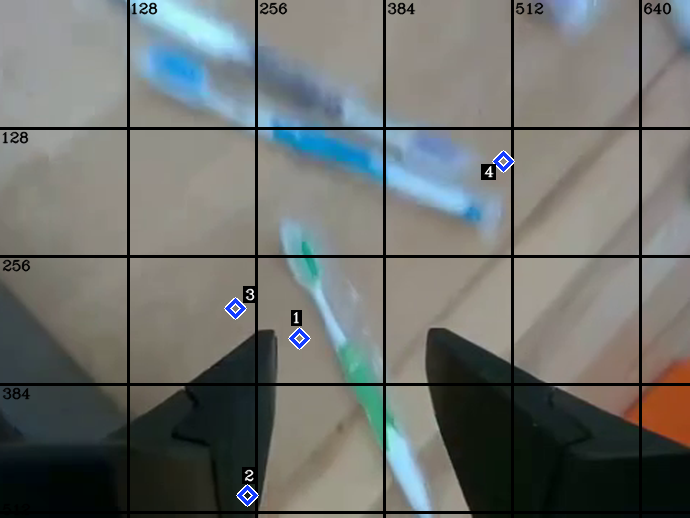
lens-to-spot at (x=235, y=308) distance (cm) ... 22.0
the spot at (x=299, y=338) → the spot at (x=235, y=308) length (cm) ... 3.6
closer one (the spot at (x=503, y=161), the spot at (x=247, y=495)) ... spot at (x=247, y=495)
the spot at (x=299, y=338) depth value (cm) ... 23.1
